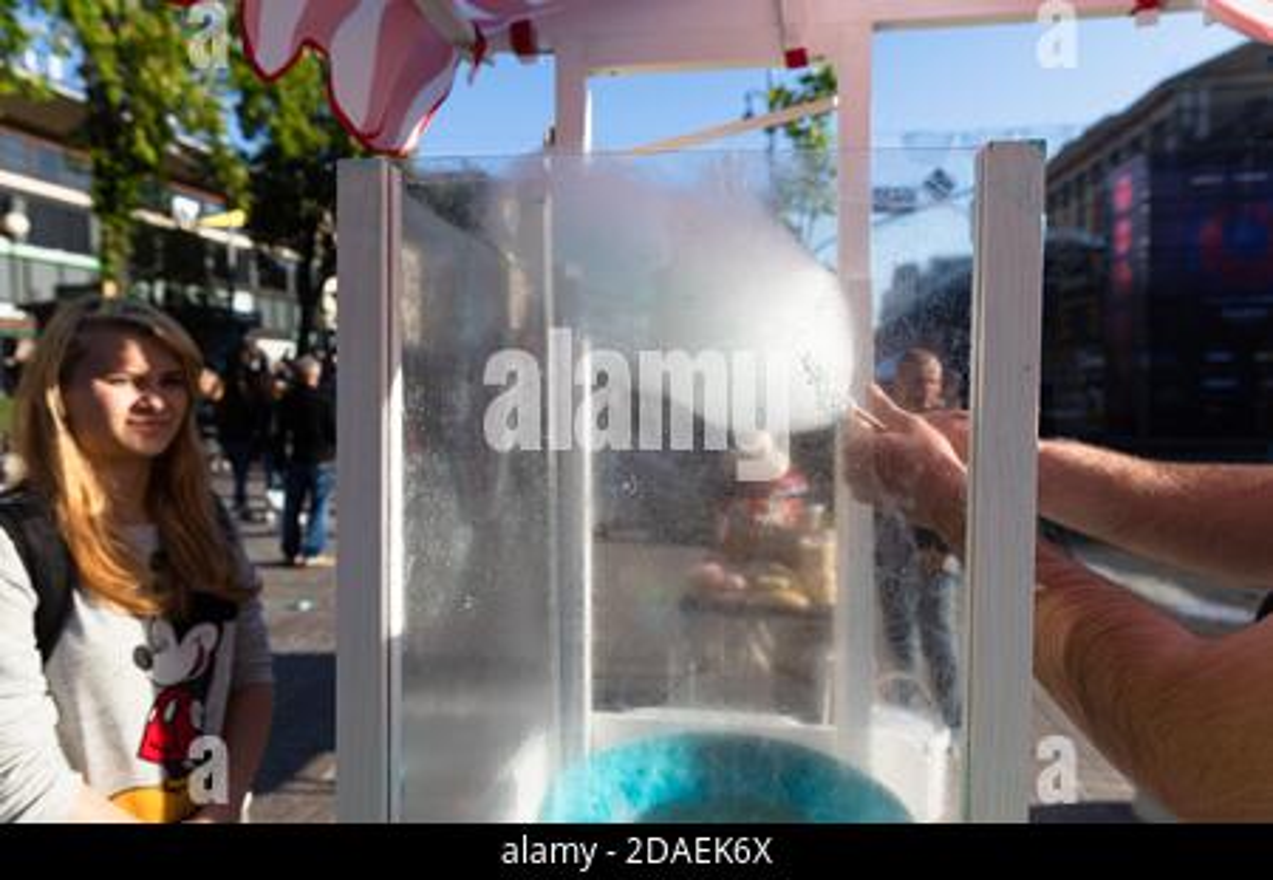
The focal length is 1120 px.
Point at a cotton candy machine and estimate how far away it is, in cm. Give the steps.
Location: (680, 490)
Edge pixels: (346, 185), (1019, 807)
Size in pixels = sqrt((1019 - 346)**2 + (807 - 185)**2) = 916 px
Actual size ~ 97.9 cm
Depth = focal length * actual size / size in pixels = 1120 * 97.9 / 916 = 119.7 cm
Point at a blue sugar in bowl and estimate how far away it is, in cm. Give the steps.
Location: (717, 785)
Edge pixels: (553, 785), (903, 807)
Size in pixels = sqrt((903 - 553)**2 + (807 - 785)**2) = 351 px
Actual size ~ 42.2 cm
Depth = focal length * actual size / size in pixels = 1120 * 42.2 / 351 = 134.7 cm
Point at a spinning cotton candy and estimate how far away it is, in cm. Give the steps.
Location: (702, 292)
Edge pixels: (541, 179), (847, 394)
Size in pixels = sqrt((847 - 541)**2 + (394 - 179)**2) = 374 px
Actual size ~ 39.7 cm
Depth = focal length * actual size / size in pixels = 1120 * 39.7 / 374 = 118.9 cm
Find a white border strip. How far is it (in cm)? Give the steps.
Location: (1002, 482)
Edge pixels: (997, 821), (1014, 148)
Size in pixels = sqrt((1014 - 997)**2 + (821 - 148)**2) = 673 px
Actual size ~ 61.5 cm
Depth = focal length * actual size / size in pixels = 1120 * 61.5 / 673 = 102.3 cm
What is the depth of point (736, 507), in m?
1.20
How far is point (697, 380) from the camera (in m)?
1.16
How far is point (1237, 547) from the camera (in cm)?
142.3
